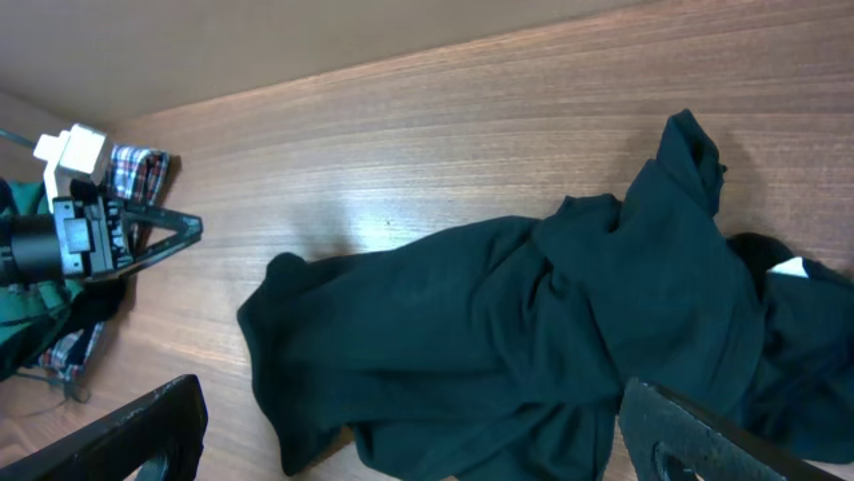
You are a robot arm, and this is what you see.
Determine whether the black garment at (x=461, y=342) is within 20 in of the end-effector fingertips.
yes

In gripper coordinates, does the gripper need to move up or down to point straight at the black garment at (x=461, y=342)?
down

